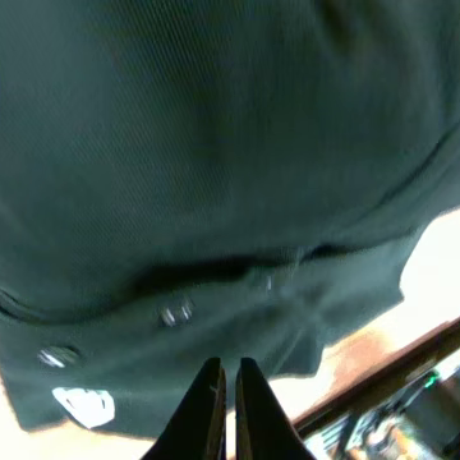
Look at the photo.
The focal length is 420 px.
how much distance between gripper fingers and the shirt seen at column 210, row 153
Measure in millimeters.
Answer: 61 millimetres.
